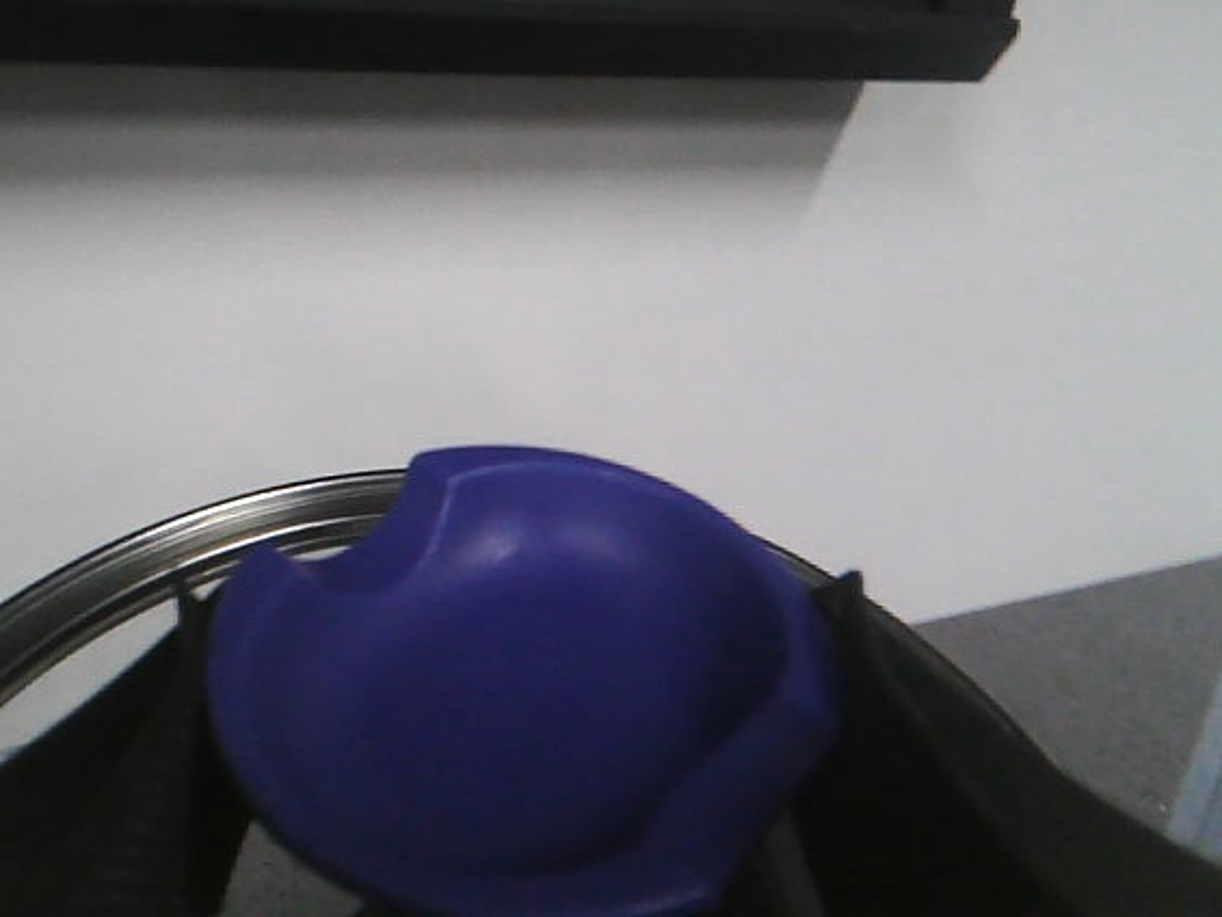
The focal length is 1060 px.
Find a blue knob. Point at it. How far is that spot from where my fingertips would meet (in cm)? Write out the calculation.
Where the fingertips would meet: pixel (533, 657), depth ≈ 11.6 cm
Blue knob: pixel (543, 701), depth ≈ 10.8 cm
Ahead = object depth − fingertip depth = 10.8 − 11.6 = -0.8 cm
Right of the fingertips ≈ 0.1 cm
Down from the fingertips ≈ 0.2 cm
Distance = √(ahead² + right² + down²) = √((-0.8)² + 0.1² + 0.2²) = 0.8 cm
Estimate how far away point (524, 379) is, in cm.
44.6
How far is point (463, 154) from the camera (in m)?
0.40
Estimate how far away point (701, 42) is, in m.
0.35
